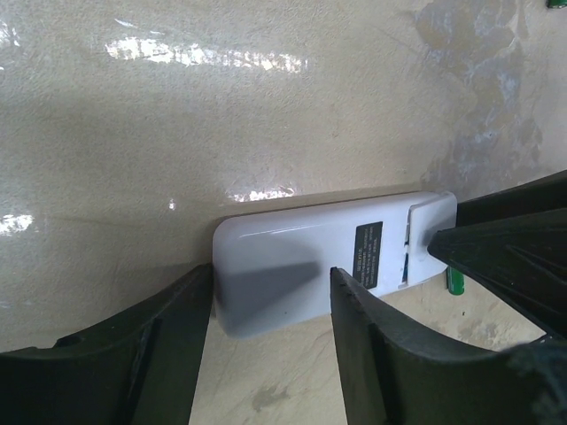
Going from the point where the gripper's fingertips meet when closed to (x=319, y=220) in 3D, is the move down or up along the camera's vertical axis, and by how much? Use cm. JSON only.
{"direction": "up", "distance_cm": 2.2}

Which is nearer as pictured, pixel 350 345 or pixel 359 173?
pixel 350 345

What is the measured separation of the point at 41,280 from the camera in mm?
121

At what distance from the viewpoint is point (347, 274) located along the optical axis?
0.126 metres

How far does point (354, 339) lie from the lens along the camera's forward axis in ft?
0.310

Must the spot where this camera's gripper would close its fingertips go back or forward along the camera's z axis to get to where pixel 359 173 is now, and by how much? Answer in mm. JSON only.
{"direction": "forward", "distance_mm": 29}

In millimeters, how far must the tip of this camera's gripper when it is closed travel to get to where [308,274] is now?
18

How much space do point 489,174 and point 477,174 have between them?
0.046 ft

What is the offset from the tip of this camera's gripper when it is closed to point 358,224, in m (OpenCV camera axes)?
(0.040, -0.020, 0.013)

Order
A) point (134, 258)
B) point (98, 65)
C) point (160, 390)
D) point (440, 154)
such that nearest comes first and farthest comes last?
point (160, 390) < point (98, 65) < point (134, 258) < point (440, 154)

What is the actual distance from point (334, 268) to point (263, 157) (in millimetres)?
56

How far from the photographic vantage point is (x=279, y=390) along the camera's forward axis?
0.193m

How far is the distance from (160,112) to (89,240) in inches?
2.10

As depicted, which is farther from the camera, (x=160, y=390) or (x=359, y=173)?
(x=359, y=173)

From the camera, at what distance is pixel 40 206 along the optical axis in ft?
0.376

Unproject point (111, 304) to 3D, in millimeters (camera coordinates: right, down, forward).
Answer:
(-70, 35, 135)

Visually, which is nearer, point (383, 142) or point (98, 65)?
point (98, 65)

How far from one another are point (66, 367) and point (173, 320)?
46mm

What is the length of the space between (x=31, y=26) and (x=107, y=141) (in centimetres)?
3.8

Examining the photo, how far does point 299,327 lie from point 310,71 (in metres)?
0.129

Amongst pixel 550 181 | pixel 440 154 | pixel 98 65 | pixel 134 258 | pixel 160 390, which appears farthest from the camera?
pixel 440 154

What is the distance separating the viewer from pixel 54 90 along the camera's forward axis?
0.108m

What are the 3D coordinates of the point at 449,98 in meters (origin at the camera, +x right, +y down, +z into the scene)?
(0.091, -0.066, 0.195)

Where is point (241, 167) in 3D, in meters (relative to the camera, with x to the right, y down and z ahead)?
(-0.020, -0.020, 0.146)

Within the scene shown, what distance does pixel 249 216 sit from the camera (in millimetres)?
144

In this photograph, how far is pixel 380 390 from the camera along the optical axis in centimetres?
6.9

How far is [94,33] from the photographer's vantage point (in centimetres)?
10.9
